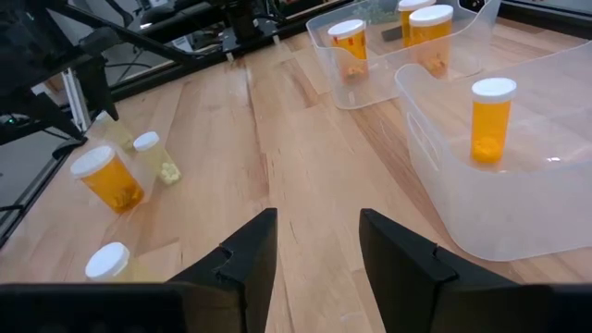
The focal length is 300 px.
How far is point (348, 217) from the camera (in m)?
0.242
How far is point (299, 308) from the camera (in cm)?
19.7
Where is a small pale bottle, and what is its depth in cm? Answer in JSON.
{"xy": [153, 154], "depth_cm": 32.8}
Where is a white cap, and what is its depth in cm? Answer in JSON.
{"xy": [107, 263], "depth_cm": 19.3}
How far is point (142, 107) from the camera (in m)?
0.597
